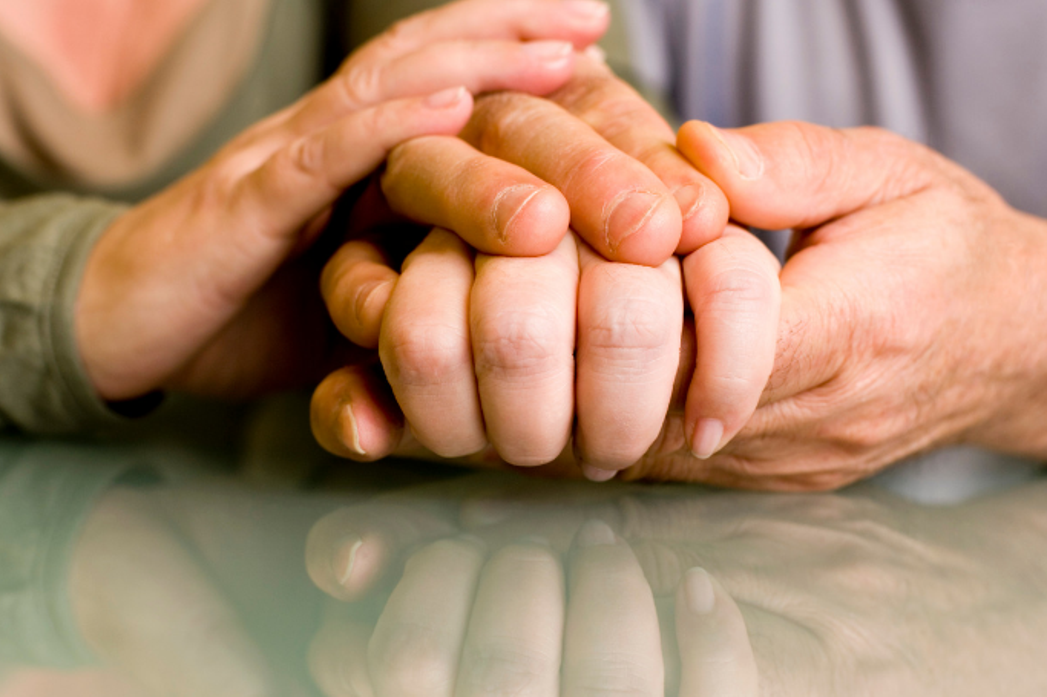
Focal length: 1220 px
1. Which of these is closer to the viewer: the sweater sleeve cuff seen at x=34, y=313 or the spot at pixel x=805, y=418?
spot at pixel x=805, y=418
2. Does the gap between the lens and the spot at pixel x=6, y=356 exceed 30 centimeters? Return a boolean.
false
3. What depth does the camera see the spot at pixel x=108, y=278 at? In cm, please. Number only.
23.2
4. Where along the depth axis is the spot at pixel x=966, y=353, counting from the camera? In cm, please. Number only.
21.1
